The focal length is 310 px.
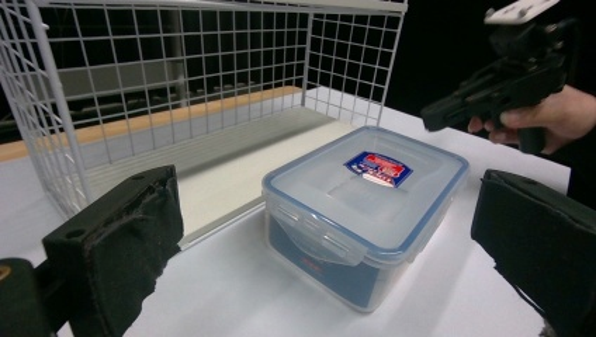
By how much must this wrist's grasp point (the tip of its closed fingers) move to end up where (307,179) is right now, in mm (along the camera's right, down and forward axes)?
(-2, 1, 136)

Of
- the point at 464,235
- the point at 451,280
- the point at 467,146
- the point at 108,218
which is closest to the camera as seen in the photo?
the point at 108,218

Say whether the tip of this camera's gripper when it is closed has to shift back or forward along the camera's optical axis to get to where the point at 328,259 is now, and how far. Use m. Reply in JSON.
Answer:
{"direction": "forward", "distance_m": 0.105}

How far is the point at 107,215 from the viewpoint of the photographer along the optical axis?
0.061 m

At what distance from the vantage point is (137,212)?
0.069m

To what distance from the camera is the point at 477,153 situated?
0.489 meters

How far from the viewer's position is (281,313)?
0.217m

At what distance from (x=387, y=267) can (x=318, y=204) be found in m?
0.063

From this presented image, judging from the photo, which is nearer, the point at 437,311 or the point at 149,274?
the point at 149,274

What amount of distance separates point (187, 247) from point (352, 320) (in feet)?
0.480

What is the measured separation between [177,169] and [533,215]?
33.2cm

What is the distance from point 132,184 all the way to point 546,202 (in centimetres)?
9.6

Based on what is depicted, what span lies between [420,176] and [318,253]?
0.118 meters

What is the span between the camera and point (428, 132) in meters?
0.546

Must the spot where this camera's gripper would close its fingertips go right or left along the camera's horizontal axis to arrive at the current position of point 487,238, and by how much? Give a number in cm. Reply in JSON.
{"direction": "right", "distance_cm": 4.2}

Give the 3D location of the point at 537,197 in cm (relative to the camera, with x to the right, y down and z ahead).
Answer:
(5.5, 0.6, 6.9)

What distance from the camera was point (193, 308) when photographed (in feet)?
0.703

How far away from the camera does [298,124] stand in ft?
1.595

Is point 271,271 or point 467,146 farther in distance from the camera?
point 467,146

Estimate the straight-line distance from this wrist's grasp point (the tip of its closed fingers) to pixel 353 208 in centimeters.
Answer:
11.4

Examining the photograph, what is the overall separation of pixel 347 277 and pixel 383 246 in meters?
0.039

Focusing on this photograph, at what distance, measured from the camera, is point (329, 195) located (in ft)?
0.764

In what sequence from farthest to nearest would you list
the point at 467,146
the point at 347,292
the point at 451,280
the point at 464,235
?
the point at 467,146 → the point at 464,235 → the point at 451,280 → the point at 347,292

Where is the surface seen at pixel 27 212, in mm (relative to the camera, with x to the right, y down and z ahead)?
(-248, 40, 277)

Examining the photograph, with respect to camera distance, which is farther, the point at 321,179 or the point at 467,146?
the point at 467,146

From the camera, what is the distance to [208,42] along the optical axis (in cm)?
53.0

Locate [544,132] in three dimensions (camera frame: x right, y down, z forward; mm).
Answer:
(265, -39, 325)
